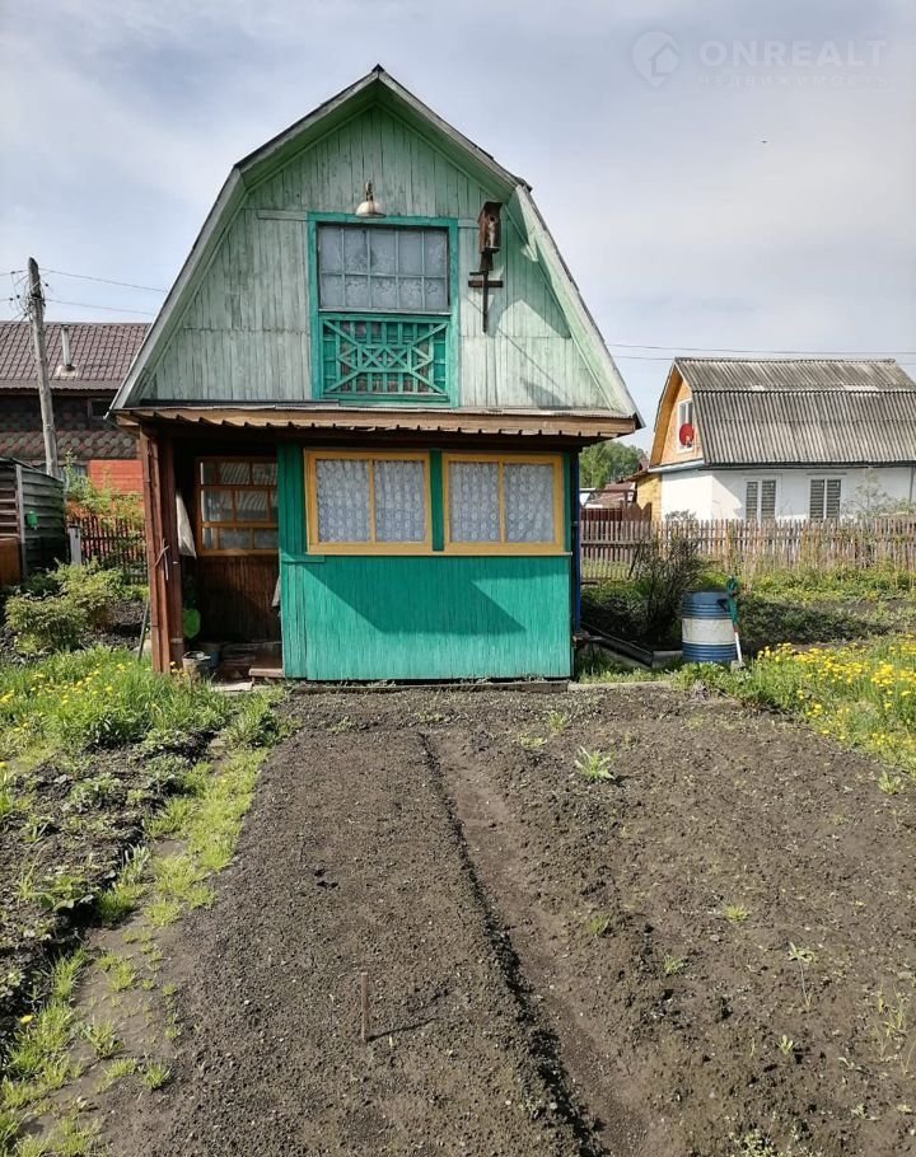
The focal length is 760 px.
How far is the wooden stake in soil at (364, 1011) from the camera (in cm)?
298.2
